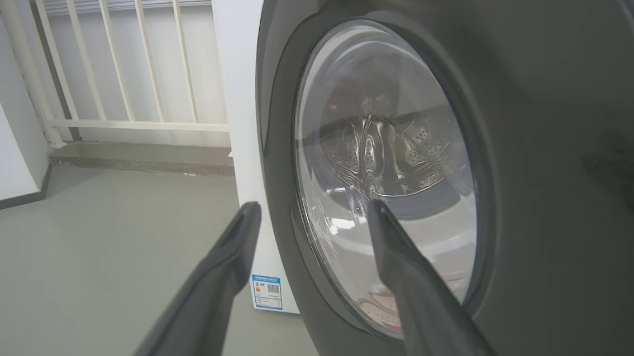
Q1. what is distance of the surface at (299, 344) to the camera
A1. 60.4 cm from the camera.

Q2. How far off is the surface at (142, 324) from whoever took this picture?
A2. Estimated at 61.6 cm.

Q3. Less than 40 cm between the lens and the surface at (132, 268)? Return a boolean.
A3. False

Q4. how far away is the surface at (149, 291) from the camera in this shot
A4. It's about 70.2 cm away.

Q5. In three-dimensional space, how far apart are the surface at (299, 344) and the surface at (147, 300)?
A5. That's roughly 39.3 cm.

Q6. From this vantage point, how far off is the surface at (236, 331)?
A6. Estimated at 62.4 cm.

